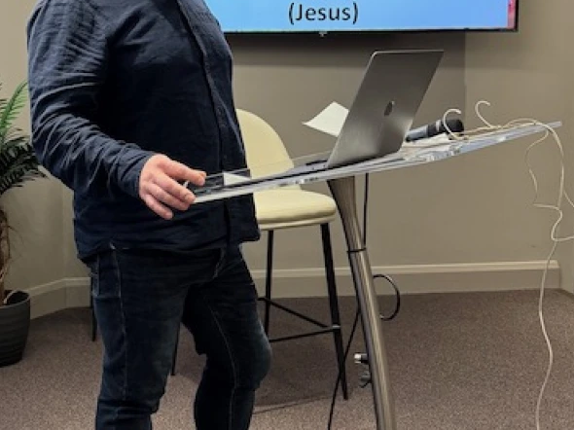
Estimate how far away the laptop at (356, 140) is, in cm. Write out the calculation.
Edges: (226, 199), (427, 49)
Real span parallel to the image plane ≈ 37.0 cm
Apparent span = √((427 − 226)² + (199 − 49)²) = 251 px
Focal length ≈ 850 px
Distance = focal length × real span ÷ apparent span = 850 × 37.0 ÷ 251 = 125.3 cm
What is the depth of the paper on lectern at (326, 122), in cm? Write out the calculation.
Edges: (305, 121), (339, 135)
Real span parallel to the image plane ≈ 7.5 cm
Apparent span = √((339 − 305)² + (135 − 121)²) = 37 px
Distance = focal length × real span ÷ apparent span = 850 × 7.5 ÷ 37 = 172.3 cm
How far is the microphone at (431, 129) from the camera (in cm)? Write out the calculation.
Edges: (407, 133), (464, 124)
Real span parallel to the image plane ≈ 10.3 cm
Apparent span = √((464 − 407)² + (133 − 124)²) = 58 px
Distance = focal length × real span ÷ apparent span = 850 × 10.3 ÷ 58 = 150.9 cm
